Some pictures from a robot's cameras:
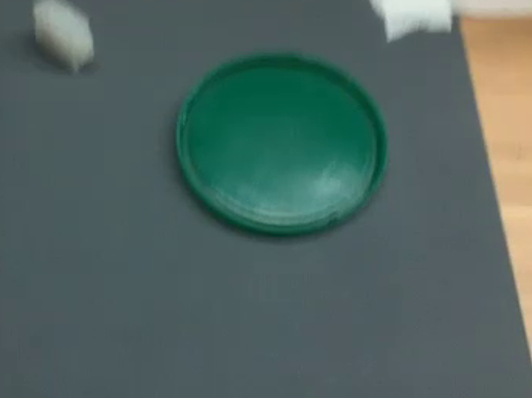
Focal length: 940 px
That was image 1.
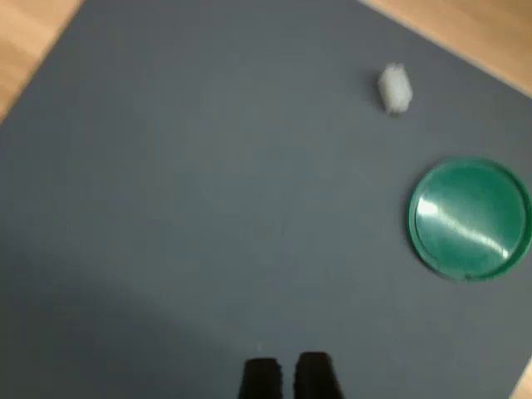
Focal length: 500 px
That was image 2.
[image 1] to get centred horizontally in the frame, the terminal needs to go right.
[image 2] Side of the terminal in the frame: right.
